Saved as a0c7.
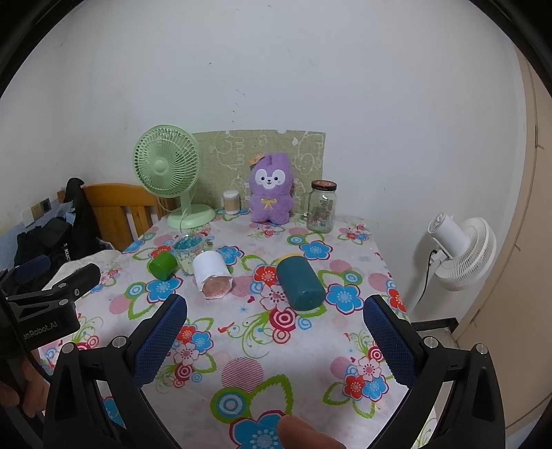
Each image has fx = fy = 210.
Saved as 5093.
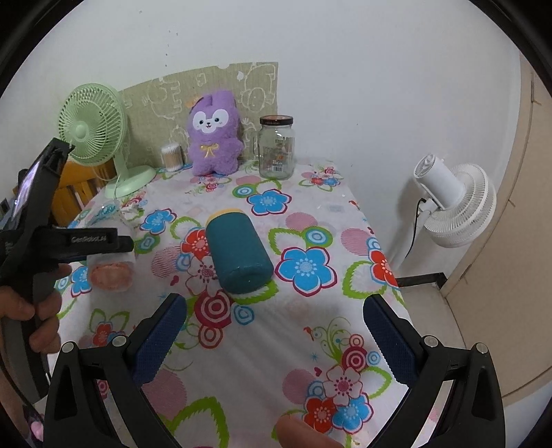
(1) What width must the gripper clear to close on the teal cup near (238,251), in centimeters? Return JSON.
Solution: {"value_cm": 6.3}
